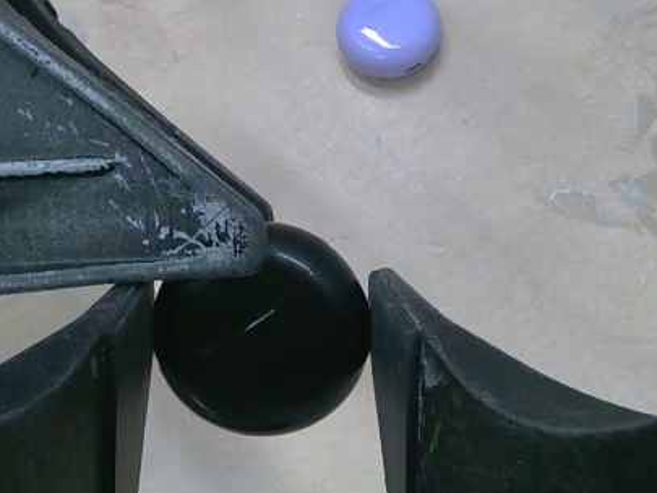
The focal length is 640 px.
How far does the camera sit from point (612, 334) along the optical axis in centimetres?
27.4

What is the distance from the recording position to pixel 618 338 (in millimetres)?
273

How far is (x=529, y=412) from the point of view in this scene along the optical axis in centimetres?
7.0

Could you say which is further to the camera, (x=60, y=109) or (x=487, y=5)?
(x=487, y=5)

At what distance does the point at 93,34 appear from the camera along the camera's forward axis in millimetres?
339

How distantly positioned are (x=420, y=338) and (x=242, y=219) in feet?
0.138

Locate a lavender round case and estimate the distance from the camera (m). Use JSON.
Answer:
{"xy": [391, 28], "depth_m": 0.299}

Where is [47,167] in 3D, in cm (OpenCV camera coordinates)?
(-5.3, -1.5, 11.5)

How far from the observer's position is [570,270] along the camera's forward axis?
0.282 meters

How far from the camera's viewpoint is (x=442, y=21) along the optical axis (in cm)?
32.1

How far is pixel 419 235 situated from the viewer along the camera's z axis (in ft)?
0.959

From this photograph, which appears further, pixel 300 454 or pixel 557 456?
pixel 300 454

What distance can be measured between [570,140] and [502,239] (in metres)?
0.057

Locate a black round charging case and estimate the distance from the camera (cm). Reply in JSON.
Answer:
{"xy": [263, 351], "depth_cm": 13.4}

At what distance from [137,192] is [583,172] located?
9.09 inches

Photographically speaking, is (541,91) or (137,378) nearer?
(137,378)

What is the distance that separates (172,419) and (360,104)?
0.563 feet

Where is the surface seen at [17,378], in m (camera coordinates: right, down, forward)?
(-0.041, 0.017, 0.080)

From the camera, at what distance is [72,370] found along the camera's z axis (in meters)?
0.084
